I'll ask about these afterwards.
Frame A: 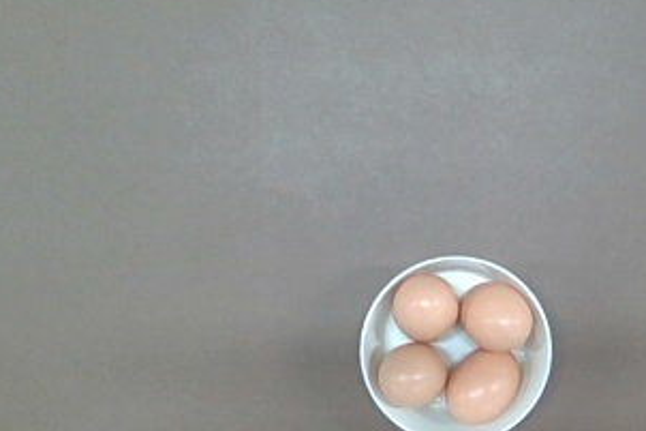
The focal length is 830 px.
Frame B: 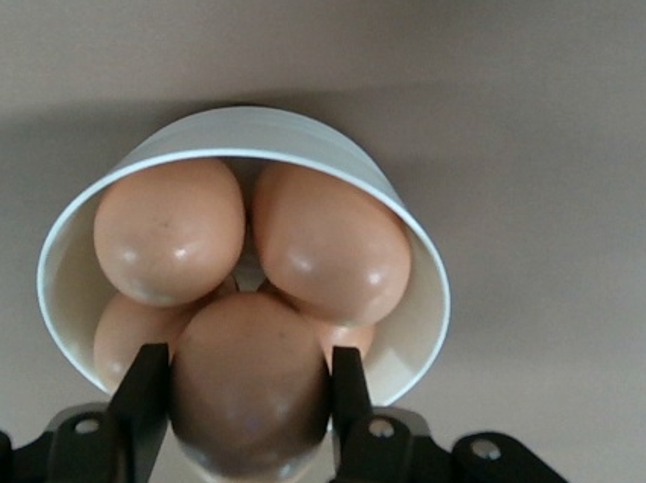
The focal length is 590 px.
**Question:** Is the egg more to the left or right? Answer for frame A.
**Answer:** Right.

